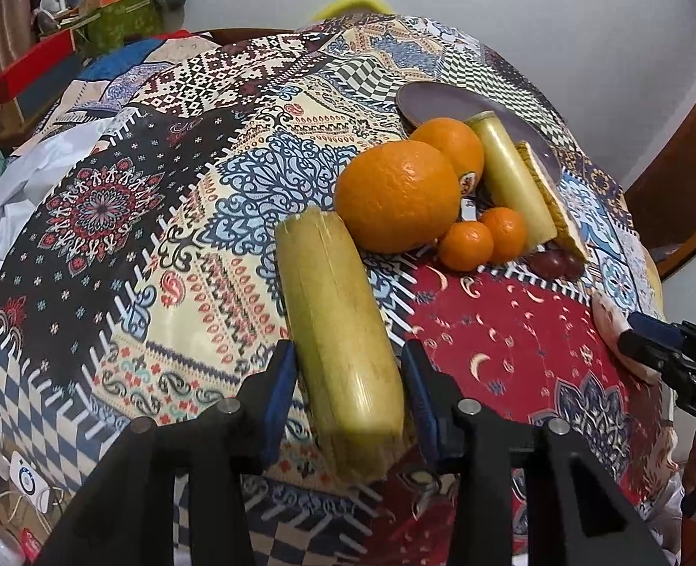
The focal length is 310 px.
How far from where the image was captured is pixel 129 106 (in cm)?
20.8

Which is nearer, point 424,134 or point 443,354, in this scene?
point 443,354

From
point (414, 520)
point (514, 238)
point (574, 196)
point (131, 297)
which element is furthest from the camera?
point (574, 196)

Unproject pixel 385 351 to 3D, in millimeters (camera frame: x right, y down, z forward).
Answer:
(13, 24, 103)

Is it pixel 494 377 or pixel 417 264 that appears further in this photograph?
pixel 417 264

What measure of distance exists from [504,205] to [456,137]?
59mm

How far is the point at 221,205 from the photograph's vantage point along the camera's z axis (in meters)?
0.15

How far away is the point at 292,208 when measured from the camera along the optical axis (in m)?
0.17

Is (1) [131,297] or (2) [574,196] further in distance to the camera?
(2) [574,196]

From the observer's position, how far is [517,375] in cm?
13.4

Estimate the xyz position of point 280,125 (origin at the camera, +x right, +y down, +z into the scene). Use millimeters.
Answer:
(-48, -109, 191)

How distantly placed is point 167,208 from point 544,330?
22.9 centimetres

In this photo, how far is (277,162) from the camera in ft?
0.56

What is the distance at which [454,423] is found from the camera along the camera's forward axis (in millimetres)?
73

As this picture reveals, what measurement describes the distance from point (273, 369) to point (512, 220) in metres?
0.16

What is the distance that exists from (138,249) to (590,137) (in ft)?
7.25

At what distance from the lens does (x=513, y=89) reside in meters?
0.44

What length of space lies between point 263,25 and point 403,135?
55.76 inches

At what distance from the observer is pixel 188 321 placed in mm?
122

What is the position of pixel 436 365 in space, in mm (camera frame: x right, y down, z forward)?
(40, 38, 132)

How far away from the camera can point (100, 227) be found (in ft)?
0.50

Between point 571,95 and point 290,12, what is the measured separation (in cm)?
153.2

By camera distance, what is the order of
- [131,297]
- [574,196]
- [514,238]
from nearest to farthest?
[131,297], [514,238], [574,196]
